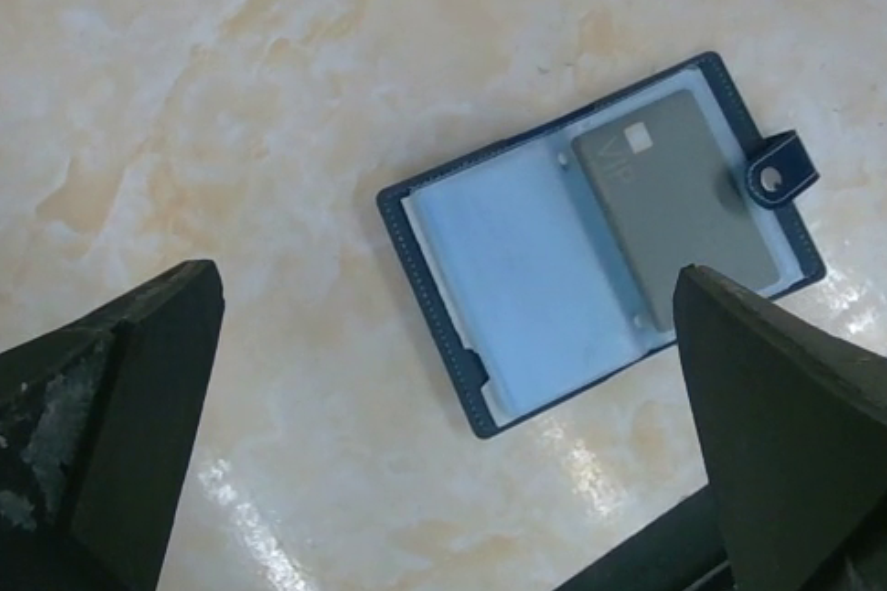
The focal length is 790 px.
Operator: Should a centred tool travel towards or away from the right side of the frame to grab the grey card at (666, 213)?
Robot: Towards
Operator: Hit the grey card at (666, 213) from its left side, as seen in the image: would it move toward the picture's middle?
Robot: No
